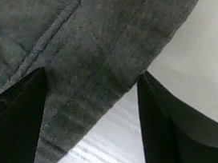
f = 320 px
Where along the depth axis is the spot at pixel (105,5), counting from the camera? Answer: 0.139 metres
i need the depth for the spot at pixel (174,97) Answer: 0.109 metres
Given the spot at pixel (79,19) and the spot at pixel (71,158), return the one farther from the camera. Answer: the spot at pixel (71,158)
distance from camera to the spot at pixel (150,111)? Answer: 0.106 metres
